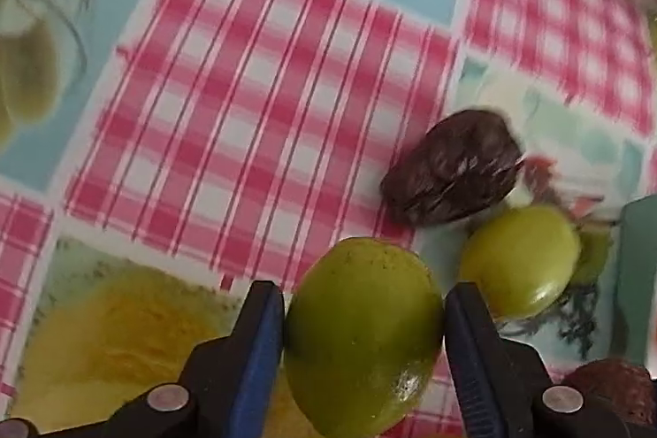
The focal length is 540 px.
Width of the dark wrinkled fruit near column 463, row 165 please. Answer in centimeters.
3.4 centimeters
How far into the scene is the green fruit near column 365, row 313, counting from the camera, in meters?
0.107 meters
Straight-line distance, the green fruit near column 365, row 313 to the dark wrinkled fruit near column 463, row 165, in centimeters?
9.2 centimeters
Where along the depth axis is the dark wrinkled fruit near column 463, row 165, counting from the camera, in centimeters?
18.7 centimeters
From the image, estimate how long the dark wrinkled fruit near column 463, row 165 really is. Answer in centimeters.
5.2 centimeters
